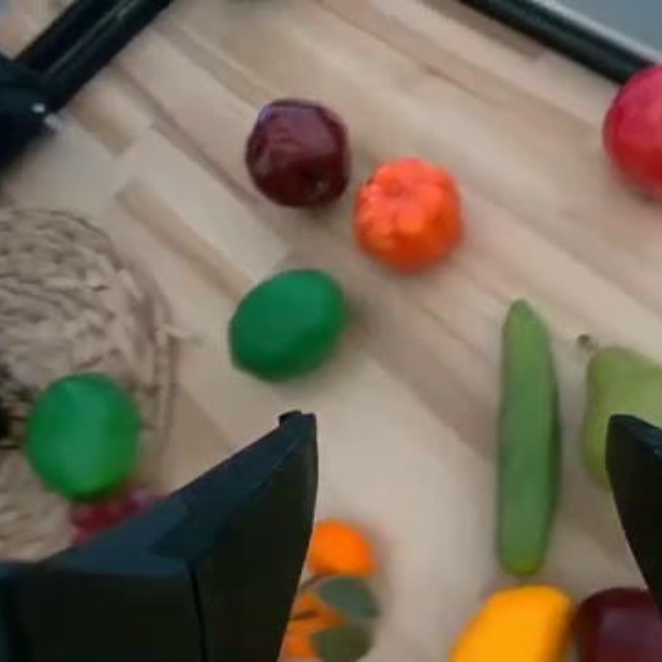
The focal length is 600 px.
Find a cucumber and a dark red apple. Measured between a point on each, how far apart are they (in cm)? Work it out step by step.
Cucumber: pixel (526, 429), depth: about 35.2 cm
Dark red apple: pixel (298, 140), depth: about 41.3 cm
Gap across the image: about 24.0 cm
Depth gap = 41.3 - 35.2 = 6.1 cm
Straight-line distance = sqrt(gap across the image^2 + depth gap^2) = sqrt(24.0^2 + 6.1^2) = 24.8 cm
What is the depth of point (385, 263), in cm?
41.1
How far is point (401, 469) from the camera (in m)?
0.392
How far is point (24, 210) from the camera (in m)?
0.528
